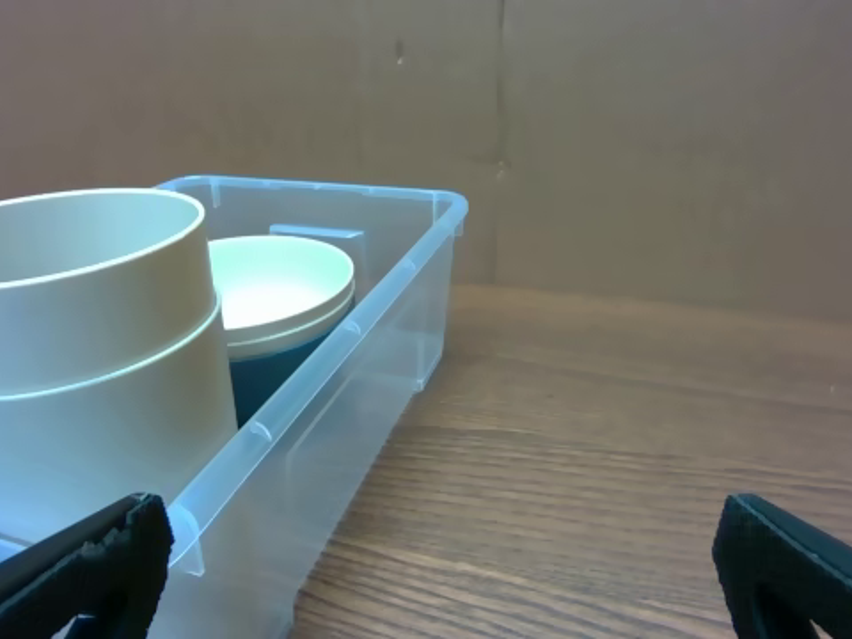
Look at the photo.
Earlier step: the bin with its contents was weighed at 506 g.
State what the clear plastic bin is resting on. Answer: The clear plastic bin is resting on a wood-grain surface.
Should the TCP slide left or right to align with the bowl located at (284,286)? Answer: left
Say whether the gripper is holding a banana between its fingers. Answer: No, there is no banana between the gripper's fingers.
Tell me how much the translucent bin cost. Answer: The photo can't show what the translucent bin cost, so I can't tell.
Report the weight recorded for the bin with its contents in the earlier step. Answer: 506 g
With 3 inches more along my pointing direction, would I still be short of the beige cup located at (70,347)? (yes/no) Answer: no
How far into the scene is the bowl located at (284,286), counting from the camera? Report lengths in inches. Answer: 18.6
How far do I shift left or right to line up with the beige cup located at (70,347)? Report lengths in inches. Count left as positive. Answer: 3.7
